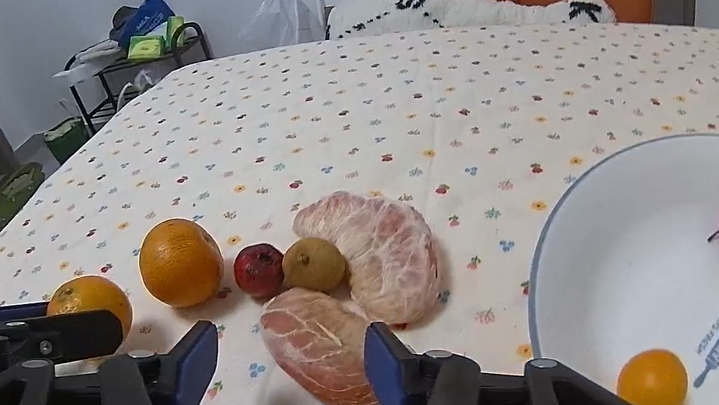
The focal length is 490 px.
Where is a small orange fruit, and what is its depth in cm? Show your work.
Position in the image: (182, 263)
Opposite edges: (181, 219), (181, 307)
Span in pixels = 307 - 219 = 88 px
Real span ≈ 4.1 cm
Depth = focal length · real span / span in pixels = 490 · 4.1 / 88 = 22.8 cm
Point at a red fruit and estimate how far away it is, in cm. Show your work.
Position in the image: (259, 263)
Opposite edges: (258, 244), (258, 297)
Span in pixels = 297 - 244 = 53 px
Real span ≈ 2.4 cm
Depth = focal length · real span / span in pixels = 490 · 2.4 / 53 = 22.2 cm
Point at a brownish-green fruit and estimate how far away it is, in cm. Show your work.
Position in the image: (313, 263)
Opposite edges: (283, 258), (346, 269)
Span in pixels = √((346 - 283)² + (269 - 258)²) = 64 px
Real span ≈ 2.8 cm
Depth = focal length · real span / span in pixels = 490 · 2.8 / 64 = 21.4 cm
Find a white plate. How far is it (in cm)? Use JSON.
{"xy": [626, 275], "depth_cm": 16.2}
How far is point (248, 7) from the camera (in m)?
1.75
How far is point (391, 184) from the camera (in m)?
0.27
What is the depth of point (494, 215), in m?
0.23
